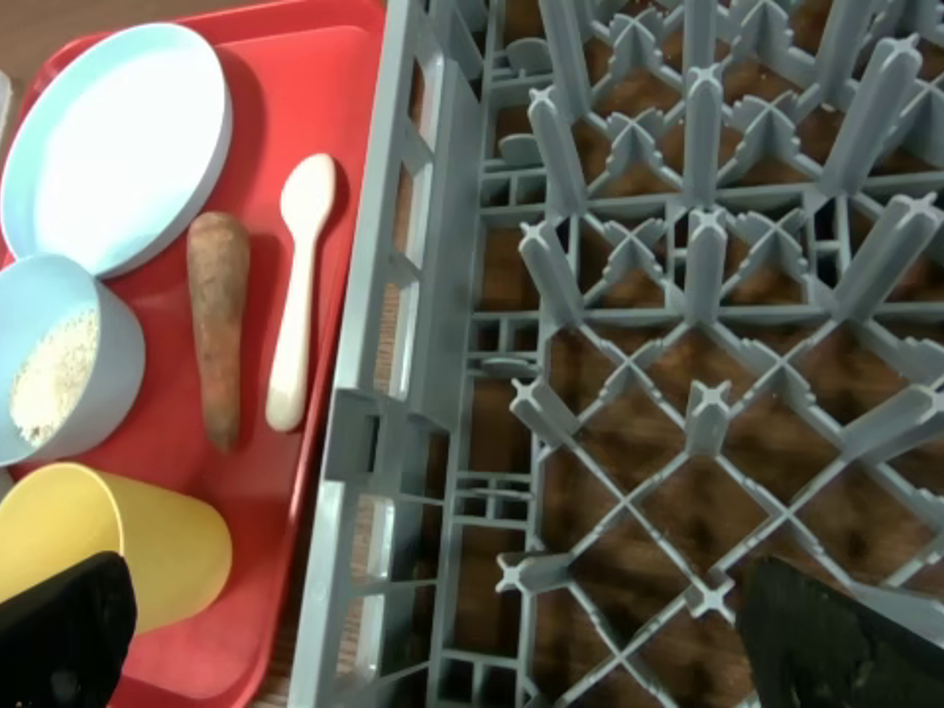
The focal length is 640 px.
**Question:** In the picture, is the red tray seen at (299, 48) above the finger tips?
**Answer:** yes

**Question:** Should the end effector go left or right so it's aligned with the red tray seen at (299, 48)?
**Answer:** left

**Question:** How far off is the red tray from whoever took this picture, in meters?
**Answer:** 0.399 meters

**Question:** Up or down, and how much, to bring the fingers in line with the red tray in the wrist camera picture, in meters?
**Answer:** up 0.079 meters

